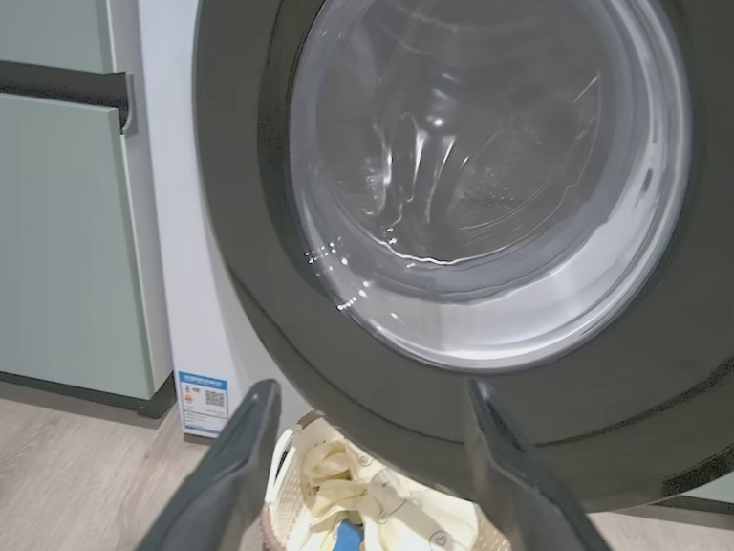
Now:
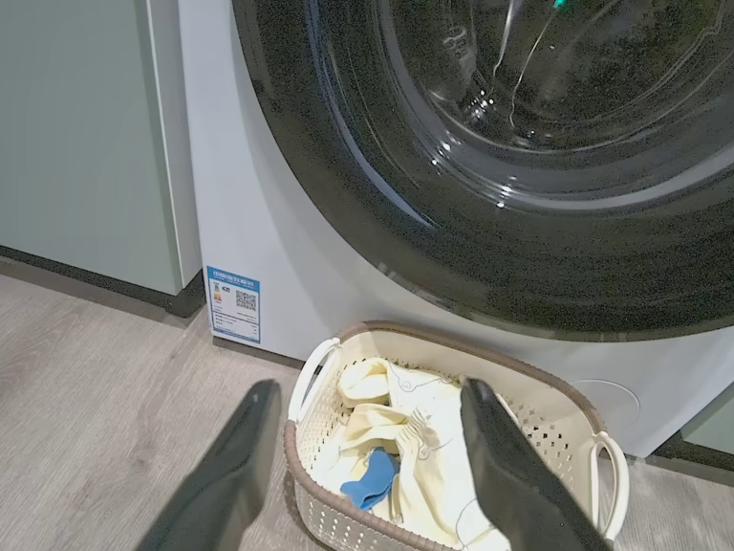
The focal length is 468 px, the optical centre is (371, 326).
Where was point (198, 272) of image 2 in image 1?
[169, 376]
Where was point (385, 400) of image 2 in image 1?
[346, 475]
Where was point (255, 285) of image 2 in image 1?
[223, 384]
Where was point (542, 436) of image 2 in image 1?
hidden
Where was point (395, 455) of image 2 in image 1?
[359, 525]
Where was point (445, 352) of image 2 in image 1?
hidden
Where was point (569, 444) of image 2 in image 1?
hidden
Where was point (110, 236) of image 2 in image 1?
[89, 351]
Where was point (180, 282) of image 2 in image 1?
[152, 387]
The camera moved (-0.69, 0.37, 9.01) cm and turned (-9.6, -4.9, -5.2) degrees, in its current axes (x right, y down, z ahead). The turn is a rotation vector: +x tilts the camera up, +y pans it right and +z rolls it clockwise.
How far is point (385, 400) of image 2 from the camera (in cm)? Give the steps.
In image 1: (346, 475)
Lens distortion: small
Corrected for the turn = (346, 475) rotated by (9.6, 4.9, 5.2) degrees = (377, 391)
Disparity in y = 391 - 400 = -9 px, too small to triangulate
Estimated depth ≈ 53.5 cm
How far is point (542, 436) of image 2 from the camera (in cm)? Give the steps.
In image 1: hidden, so can't triangulate
Estimated depth ≈ 52.1 cm
